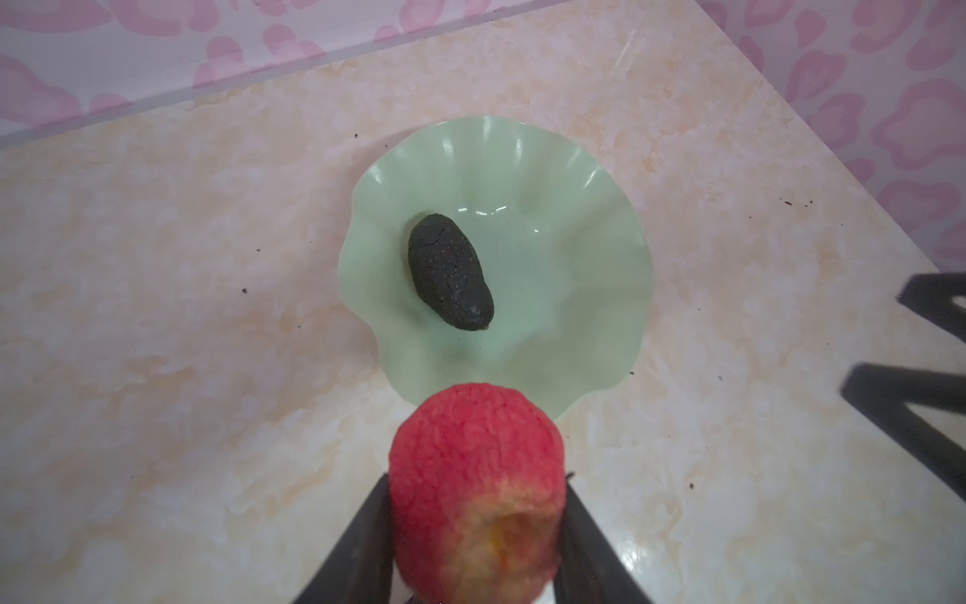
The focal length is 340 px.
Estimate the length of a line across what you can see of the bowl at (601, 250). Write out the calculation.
Physical size: about 22.4 cm
Edges: (341, 249), (653, 280)
Size in pixels = sqrt((653 - 341)^2 + (280 - 249)^2) = 314 px
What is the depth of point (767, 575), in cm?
25.3
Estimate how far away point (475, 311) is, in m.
0.245
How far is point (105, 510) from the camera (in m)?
0.217
